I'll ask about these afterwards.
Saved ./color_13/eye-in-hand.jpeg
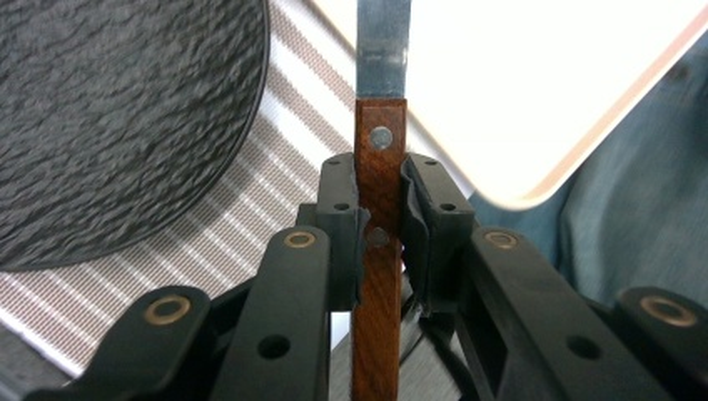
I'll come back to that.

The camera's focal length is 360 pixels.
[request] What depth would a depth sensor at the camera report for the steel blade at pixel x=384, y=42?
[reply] ~3.6 inches
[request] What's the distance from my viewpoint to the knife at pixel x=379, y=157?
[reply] ~3.9 inches
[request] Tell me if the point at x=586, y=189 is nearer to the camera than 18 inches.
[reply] Yes
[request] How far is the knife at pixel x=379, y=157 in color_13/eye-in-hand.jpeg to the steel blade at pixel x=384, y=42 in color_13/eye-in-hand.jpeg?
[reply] ~1.2 inches
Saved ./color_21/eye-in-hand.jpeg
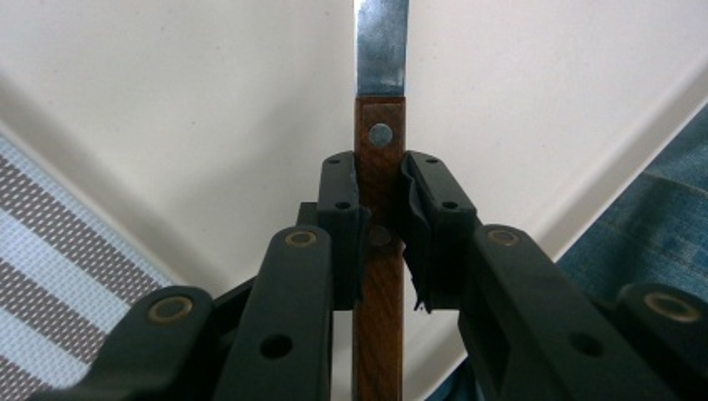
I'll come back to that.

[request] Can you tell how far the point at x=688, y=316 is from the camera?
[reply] ~2.3 inches
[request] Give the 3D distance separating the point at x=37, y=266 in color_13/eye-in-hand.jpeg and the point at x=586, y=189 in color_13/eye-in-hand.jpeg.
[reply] ~12.8 inches
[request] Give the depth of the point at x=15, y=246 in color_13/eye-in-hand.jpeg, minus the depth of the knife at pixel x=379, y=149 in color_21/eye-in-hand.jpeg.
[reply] 2.1 inches
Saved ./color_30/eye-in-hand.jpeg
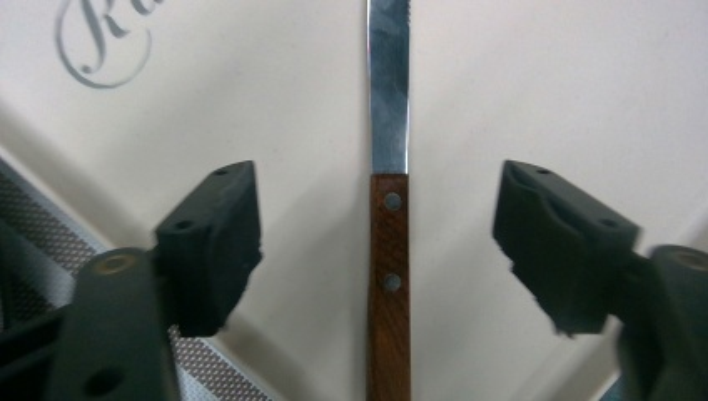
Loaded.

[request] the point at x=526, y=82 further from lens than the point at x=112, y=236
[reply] Yes
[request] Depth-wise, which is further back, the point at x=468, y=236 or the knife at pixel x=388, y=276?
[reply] The point at x=468, y=236
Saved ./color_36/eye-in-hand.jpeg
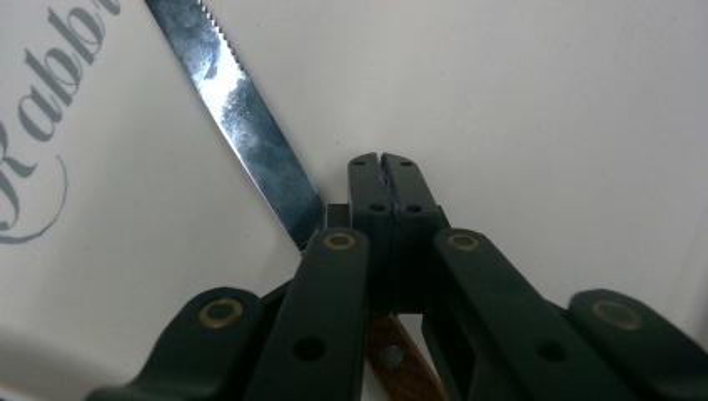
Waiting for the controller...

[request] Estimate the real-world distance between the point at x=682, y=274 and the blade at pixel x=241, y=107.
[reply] ~5.9 inches
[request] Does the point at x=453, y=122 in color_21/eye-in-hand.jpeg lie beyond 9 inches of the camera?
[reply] No
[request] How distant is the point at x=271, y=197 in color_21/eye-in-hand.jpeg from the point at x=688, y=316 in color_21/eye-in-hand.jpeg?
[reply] ~4.3 inches
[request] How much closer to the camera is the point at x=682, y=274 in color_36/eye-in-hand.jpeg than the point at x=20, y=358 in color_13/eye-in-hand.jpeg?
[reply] 2.0 inches
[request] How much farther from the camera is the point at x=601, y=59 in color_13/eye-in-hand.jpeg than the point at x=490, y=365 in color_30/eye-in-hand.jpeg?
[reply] 3.2 inches
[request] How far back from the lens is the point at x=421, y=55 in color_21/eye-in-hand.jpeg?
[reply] ~5.3 inches
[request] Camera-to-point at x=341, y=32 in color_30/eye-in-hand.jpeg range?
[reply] ~5.1 inches
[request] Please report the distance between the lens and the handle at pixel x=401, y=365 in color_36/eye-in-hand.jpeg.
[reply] ~3.6 inches
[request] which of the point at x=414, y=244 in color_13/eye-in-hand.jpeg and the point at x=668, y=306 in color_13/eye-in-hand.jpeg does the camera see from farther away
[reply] The point at x=414, y=244 in color_13/eye-in-hand.jpeg
